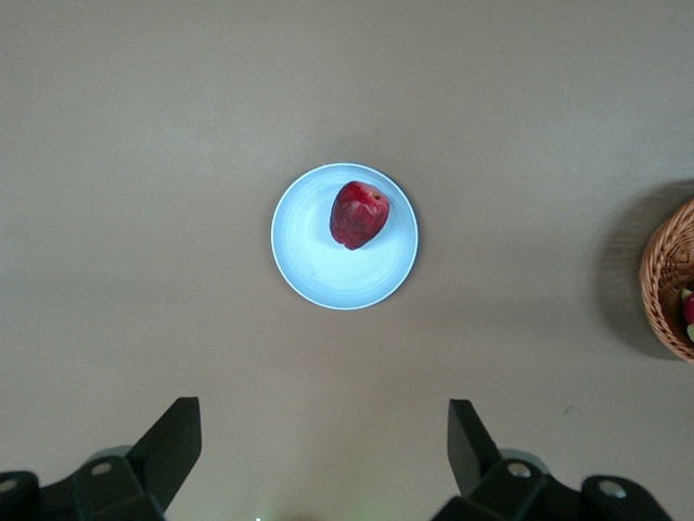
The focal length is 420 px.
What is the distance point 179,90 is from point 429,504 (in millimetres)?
715

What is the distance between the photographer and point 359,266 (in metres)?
0.590

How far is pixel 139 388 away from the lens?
2.148 ft

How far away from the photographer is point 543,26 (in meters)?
0.524

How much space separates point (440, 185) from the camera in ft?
1.864

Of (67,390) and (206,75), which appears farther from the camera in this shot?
(67,390)

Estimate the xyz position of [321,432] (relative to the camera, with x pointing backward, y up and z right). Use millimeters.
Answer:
(-646, -258, -45)

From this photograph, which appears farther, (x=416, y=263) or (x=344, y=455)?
(x=344, y=455)

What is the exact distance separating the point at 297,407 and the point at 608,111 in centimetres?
59.6

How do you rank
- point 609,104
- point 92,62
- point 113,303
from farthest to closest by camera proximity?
point 113,303 → point 92,62 → point 609,104

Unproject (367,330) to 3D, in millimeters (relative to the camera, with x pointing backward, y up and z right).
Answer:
(-612, -95, 24)

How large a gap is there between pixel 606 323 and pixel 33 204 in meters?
0.845

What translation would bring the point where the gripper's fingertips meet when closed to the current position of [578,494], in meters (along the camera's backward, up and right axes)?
(0.062, 0.006, 0.067)

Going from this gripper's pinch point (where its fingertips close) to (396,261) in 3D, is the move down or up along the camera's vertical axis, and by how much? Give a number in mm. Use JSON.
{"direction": "up", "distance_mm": 68}

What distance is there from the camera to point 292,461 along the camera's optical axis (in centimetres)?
65.9

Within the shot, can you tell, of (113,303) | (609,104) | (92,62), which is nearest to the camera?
(609,104)

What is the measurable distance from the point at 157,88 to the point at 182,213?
0.171 metres

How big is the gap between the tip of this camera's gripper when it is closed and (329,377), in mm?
477

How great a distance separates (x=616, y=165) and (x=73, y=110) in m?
0.744

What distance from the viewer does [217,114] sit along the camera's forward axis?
1.875 feet

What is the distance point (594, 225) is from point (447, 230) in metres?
0.197

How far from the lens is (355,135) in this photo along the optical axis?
564mm

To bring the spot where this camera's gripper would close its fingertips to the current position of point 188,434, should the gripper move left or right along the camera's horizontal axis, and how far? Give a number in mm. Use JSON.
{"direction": "left", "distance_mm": 45}

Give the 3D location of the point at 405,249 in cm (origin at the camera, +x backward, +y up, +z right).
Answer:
(-57.4, 2.2, 7.4)

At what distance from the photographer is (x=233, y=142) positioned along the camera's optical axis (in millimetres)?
576

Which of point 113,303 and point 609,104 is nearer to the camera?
point 609,104

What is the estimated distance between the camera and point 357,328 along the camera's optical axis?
612mm
